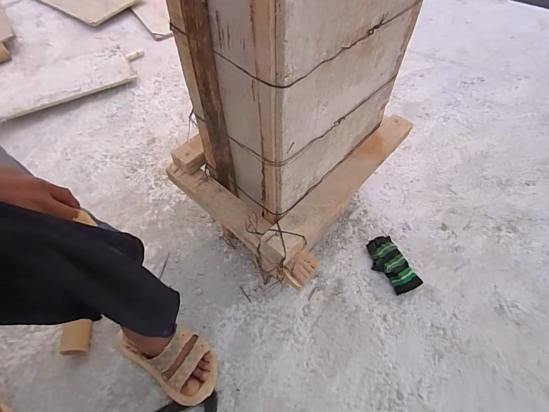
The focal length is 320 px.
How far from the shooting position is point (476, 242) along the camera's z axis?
902mm

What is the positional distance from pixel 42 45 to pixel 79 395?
1889 millimetres

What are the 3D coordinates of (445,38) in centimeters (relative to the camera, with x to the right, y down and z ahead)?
(84.7, -83.0, 160.0)

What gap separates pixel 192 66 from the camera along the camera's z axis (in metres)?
0.48

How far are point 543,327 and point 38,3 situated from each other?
3.08 m

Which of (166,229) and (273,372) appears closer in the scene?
(273,372)

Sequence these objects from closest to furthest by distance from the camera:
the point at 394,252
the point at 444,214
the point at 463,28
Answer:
the point at 394,252 → the point at 444,214 → the point at 463,28

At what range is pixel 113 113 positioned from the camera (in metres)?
1.35

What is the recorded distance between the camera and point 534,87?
1.31 meters

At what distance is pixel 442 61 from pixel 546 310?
1.14 m

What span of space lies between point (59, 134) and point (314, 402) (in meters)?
1.32

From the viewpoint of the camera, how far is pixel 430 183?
3.375 ft

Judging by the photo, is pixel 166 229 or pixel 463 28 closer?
pixel 166 229

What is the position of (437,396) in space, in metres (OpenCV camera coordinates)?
(0.344, 0.401, 0.682)

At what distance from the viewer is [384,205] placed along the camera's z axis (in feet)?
3.22

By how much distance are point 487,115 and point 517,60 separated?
1.481 feet

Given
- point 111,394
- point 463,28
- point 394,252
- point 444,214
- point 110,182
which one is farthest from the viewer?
point 463,28

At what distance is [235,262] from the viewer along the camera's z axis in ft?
2.89

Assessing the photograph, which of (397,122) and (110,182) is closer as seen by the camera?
(397,122)

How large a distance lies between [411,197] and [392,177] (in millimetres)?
90

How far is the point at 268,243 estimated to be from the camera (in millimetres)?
547

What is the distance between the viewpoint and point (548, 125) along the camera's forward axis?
1.20 meters

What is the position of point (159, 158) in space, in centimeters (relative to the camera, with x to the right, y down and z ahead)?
(-41.4, -17.0, 115.9)
